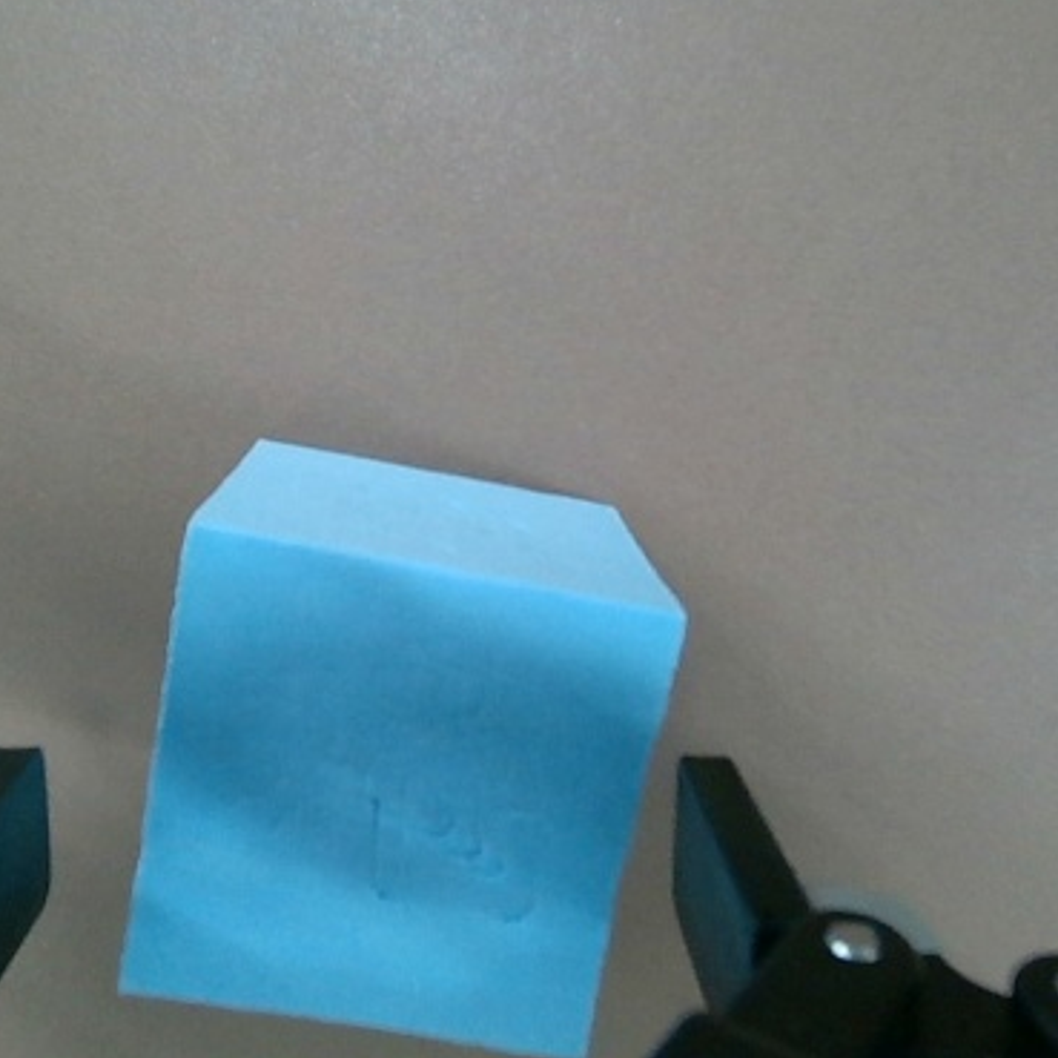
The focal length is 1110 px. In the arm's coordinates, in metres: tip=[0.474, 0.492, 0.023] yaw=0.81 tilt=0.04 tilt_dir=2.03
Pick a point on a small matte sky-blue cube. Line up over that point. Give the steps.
Small matte sky-blue cube: pixel (422, 660)
Going straight down, the gripper lands at: (372, 781)
Error right in the picture ≈ 0.007 m
Error up in the picture ≈ 0.029 m
Picture right, in the arm's axes = (cos(yaw), sin(yaw)) = (cos(0.81), sin(0.81)) = (0.689, 0.724)
Picture up, in the arm's axes = (-sin(yaw), cos(yaw)) = (-0.724, 0.689)
Move = error right × picture right + error up × picture up = 0.007 × (0.689, 0.724) + 0.029 × (-0.724, 0.689) = (-0.016, 0.025) m
New position = tip + move = (0.474, 0.492) + (-0.016, 0.025) = (0.458, 0.517) m
Distance to move = √((-0.016)² + 0.025²) = 0.030 m
Lined up already (within 0.02 m)? 0.030 ≥ 0.02, so no
